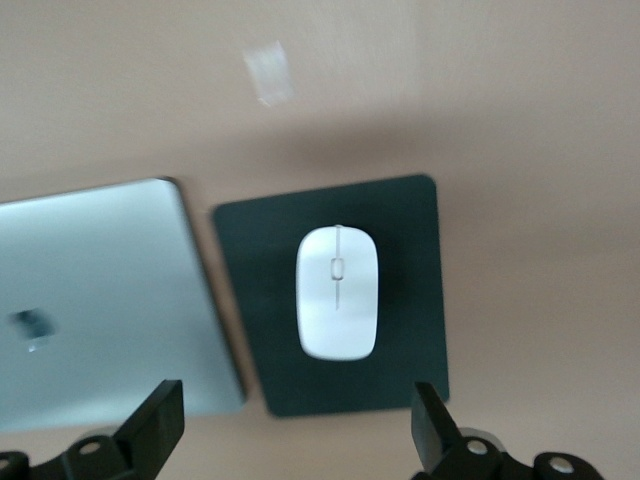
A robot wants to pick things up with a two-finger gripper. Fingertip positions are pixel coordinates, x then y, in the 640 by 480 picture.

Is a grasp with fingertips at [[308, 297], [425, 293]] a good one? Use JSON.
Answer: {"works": false, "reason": "finger_hits_object"}

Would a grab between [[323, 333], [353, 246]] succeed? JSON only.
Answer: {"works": false, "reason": "too_narrow"}

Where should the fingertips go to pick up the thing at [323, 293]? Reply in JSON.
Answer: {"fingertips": [[285, 293], [390, 295]]}

